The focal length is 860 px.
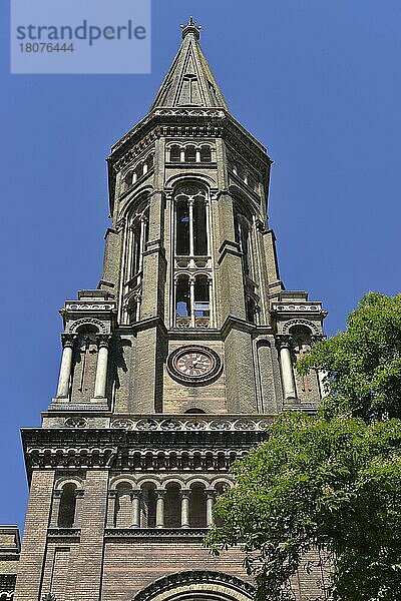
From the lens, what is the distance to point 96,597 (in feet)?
84.3

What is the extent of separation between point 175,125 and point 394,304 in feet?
103

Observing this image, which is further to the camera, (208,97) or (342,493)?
(208,97)

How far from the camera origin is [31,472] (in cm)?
2964

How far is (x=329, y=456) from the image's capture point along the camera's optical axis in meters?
18.5

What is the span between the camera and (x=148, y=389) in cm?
3475

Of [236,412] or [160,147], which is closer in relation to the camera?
[236,412]

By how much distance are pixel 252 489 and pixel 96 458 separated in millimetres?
11849

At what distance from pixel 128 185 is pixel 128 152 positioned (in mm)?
2904

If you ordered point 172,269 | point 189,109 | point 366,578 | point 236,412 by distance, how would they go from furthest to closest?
point 189,109 > point 172,269 > point 236,412 > point 366,578

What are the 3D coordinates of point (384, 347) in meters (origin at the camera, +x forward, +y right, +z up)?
(21.19, 4.53, -1.15)

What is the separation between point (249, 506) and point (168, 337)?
1987cm

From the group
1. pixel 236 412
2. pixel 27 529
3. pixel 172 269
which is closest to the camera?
pixel 27 529

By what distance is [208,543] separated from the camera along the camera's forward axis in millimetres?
19875

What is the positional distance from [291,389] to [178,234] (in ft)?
45.4

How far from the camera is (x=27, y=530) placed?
2773cm

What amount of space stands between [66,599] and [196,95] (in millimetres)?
38344

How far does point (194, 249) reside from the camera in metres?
44.8

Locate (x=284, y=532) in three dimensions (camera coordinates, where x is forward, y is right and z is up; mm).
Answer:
(18578, 1808, -5011)

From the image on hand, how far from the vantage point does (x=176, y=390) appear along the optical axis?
1400 inches

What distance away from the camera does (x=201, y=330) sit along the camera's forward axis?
126 ft

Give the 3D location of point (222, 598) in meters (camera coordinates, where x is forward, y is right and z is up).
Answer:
(26.08, 0.65, -9.04)
